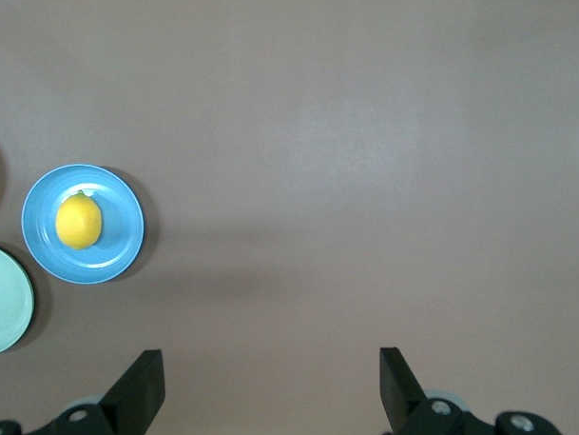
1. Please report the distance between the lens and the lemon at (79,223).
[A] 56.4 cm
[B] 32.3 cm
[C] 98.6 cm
A
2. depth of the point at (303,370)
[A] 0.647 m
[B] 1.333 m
A
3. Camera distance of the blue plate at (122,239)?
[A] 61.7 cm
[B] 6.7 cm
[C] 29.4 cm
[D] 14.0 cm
A
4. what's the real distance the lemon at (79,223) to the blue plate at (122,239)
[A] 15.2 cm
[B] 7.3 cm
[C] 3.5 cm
B
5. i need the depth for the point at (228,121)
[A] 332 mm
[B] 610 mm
B
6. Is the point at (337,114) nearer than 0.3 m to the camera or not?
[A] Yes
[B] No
B
